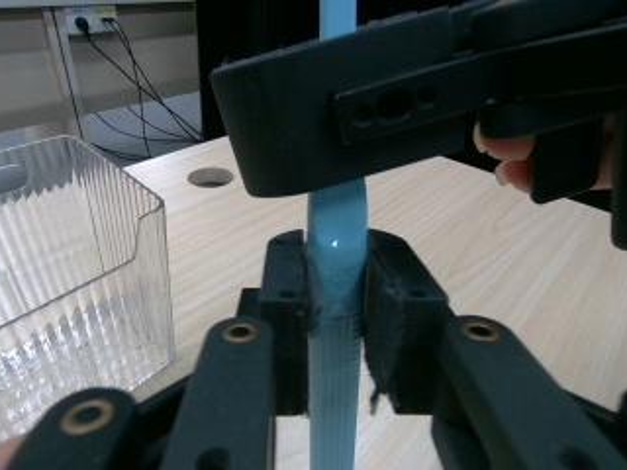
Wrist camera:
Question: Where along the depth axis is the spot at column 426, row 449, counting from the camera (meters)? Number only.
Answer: 0.217

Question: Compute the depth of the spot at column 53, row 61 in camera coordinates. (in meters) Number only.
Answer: 1.328

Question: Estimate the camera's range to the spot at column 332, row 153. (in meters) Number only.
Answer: 0.074

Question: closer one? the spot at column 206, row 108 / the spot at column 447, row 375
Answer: spot at column 447, row 375

